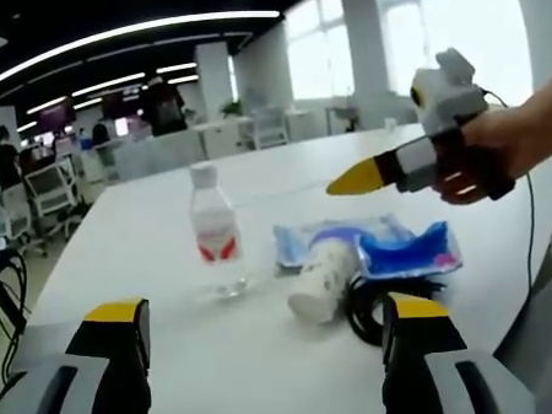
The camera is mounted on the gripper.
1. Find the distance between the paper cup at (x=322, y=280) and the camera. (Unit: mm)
265
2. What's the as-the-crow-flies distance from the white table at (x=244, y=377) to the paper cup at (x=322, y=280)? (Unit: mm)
129
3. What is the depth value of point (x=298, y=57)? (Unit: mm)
4023
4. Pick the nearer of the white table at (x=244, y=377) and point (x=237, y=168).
white table at (x=244, y=377)
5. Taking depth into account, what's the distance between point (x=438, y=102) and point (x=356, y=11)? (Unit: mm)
3418
